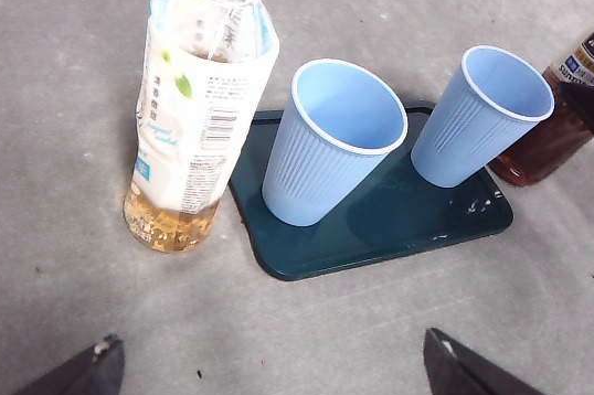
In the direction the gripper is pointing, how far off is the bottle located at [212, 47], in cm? 13.5 centimetres
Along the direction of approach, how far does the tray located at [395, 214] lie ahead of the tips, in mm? 307 millimetres
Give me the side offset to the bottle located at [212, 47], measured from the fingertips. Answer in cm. left by 2.9 centimetres
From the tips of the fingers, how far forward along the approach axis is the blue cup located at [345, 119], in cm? 27.6 centimetres
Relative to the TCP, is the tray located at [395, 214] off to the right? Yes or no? yes
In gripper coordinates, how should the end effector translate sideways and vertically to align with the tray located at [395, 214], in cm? right by 10.4 centimetres, down by 7.3 centimetres
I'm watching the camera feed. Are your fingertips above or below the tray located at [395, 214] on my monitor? below
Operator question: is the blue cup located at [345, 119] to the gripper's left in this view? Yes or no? no
